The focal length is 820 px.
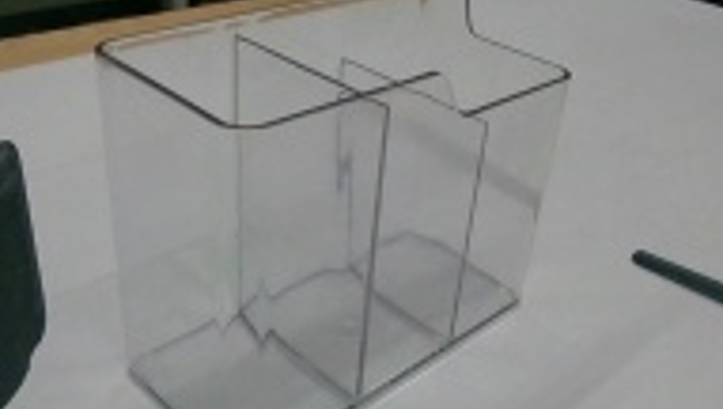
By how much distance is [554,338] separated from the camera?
0.28 metres

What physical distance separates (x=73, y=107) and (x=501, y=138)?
0.26 metres

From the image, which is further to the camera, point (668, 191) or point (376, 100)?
point (668, 191)

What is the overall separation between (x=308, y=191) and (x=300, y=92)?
3.8cm

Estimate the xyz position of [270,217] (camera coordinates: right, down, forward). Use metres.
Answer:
(-0.019, 0.003, 0.179)

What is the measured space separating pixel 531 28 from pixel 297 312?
428mm

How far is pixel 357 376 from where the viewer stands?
0.23 meters

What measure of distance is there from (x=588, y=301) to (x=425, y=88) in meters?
0.14

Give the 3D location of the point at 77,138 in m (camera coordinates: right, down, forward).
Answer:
(-0.130, -0.030, 0.380)

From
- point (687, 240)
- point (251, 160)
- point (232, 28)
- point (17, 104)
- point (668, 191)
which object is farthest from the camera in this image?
point (17, 104)

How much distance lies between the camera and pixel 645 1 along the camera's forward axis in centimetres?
66.8

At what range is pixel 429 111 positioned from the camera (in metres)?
0.20

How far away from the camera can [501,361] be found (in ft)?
0.87

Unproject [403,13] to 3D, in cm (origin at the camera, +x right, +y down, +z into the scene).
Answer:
(1.4, -6.3, 27.1)

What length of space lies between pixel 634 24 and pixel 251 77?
0.46 meters

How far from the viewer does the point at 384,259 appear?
8.47 inches

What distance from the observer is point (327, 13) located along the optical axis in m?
0.25

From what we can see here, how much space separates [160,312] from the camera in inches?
8.42

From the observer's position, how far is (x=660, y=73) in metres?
0.51

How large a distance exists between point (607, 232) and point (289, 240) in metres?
0.19

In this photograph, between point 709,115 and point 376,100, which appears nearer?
point 376,100

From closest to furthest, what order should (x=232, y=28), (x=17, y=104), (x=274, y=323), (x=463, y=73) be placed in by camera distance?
(x=274, y=323) → (x=232, y=28) → (x=463, y=73) → (x=17, y=104)

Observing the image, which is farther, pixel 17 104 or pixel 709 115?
pixel 709 115
